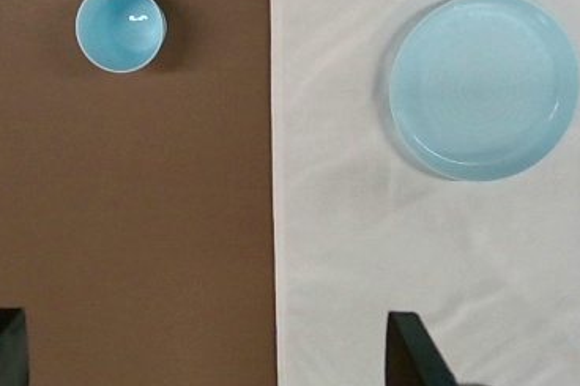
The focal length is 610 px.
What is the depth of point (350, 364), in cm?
65.8
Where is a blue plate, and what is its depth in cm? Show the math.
Pixel: (486, 70)
Endpoints: (390, 88), (579, 88)
Span in pixels = 579 - 390 = 189 px
Actual span ≈ 18.6 cm
Distance = focal length * actual span / span in pixels = 610 * 18.6 / 189 = 60.0 cm
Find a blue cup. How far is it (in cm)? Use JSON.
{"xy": [118, 22], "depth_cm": 58.3}
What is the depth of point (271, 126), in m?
0.617
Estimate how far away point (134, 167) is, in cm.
62.7
